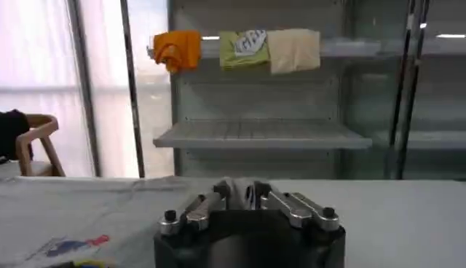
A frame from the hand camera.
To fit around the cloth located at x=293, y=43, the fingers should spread 0.185 metres.
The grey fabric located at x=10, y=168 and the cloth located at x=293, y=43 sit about 1.659 metres from each other.
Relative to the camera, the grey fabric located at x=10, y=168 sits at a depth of 1.363 metres.
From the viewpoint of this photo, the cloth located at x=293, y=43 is 0.904 metres away.
